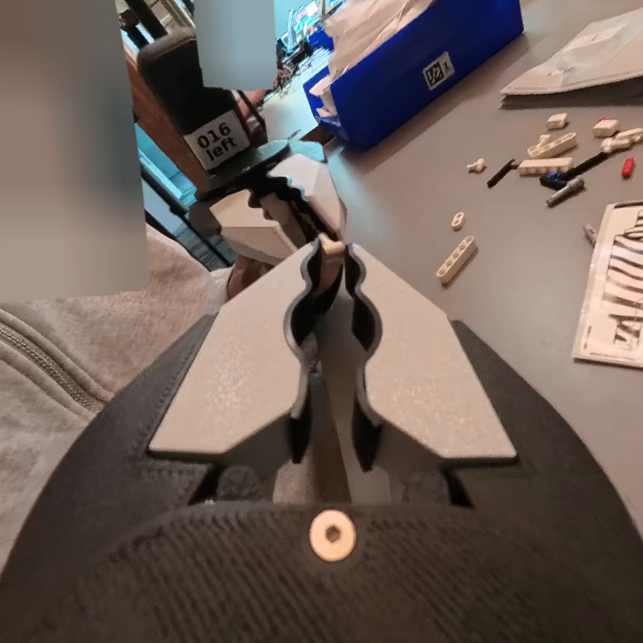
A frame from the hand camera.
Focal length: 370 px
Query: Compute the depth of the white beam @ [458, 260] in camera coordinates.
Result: The scene depth at the white beam @ [458, 260] is 24.7 cm.
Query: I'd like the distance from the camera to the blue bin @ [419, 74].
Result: In camera coordinates, the blue bin @ [419, 74] has a depth of 45.5 cm.
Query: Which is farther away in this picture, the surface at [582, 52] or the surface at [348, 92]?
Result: Measured from the camera, the farther of the surface at [582, 52] and the surface at [348, 92] is the surface at [348, 92].
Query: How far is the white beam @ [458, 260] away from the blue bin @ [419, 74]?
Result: The white beam @ [458, 260] and the blue bin @ [419, 74] are 35.7 cm apart.
